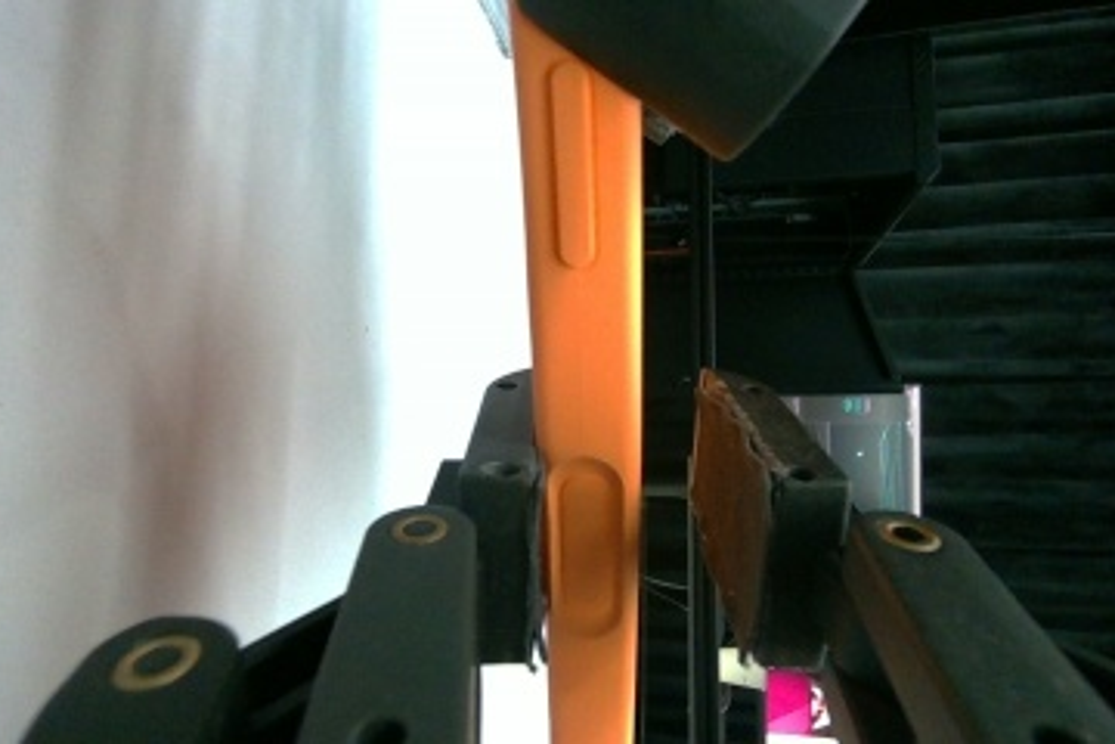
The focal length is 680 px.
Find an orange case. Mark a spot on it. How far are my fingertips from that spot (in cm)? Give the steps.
Where the fingertips would meet: pixel (611, 411), depth ≈ 11.2 cm
Orange case: pixel (577, 113), depth ≈ 8.1 cm
Forward = object depth - fingertip depth = 8.1 - 11.2 = -3.1 cm
Right of the fingertips ≈ -0.6 cm
Down from the fingertips ≈ -3.8 cm
Straight-line distance = sqrt(forward^2 + right^2 + down^2) = sqrt((-3.1)^2 + (-0.6)^2 + (-3.8)^2) = 4.9 cm
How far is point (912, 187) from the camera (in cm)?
110.9
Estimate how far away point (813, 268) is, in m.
1.499
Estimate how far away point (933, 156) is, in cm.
109.3
